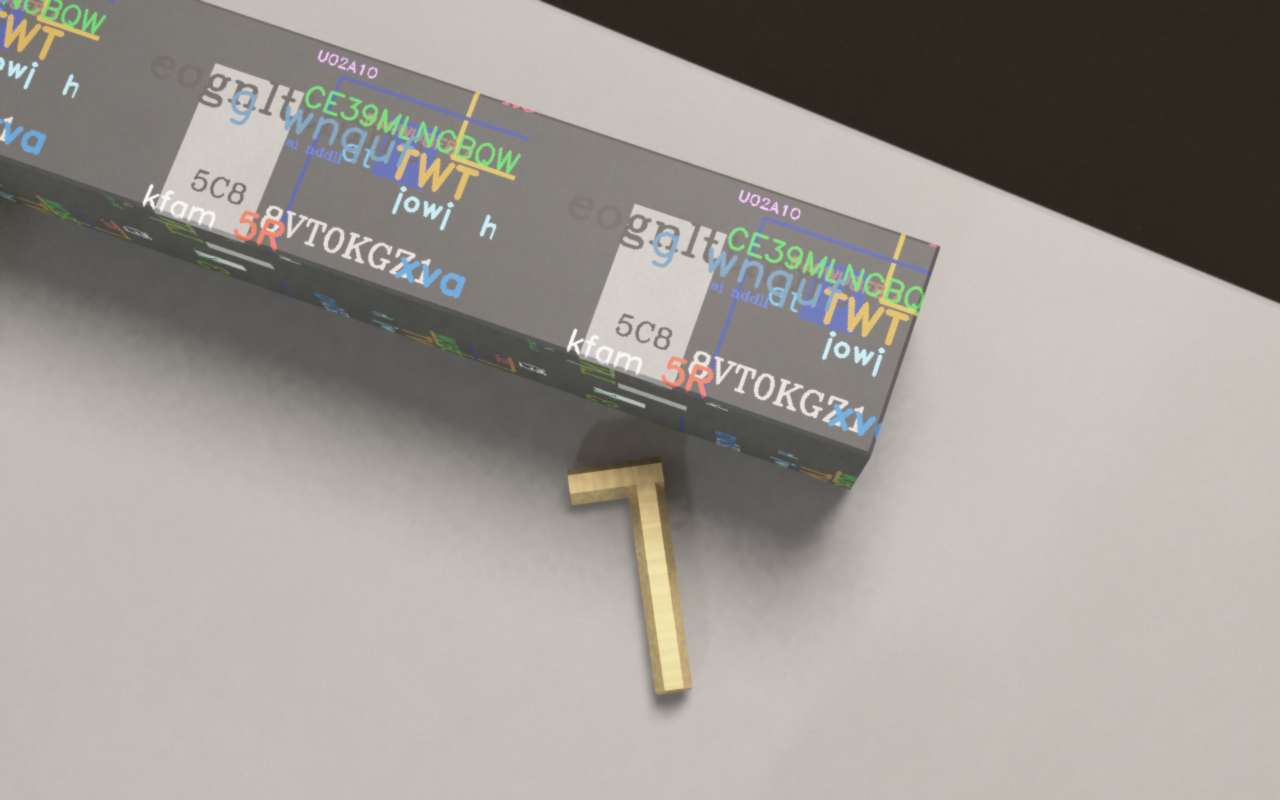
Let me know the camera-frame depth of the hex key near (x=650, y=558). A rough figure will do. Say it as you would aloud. three hundred eighty-five millimetres
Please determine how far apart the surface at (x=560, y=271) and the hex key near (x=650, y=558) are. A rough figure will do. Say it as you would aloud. sixty-three millimetres
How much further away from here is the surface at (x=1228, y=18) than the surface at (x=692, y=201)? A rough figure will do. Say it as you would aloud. five hundred twelve millimetres
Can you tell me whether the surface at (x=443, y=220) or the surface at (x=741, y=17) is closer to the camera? the surface at (x=443, y=220)
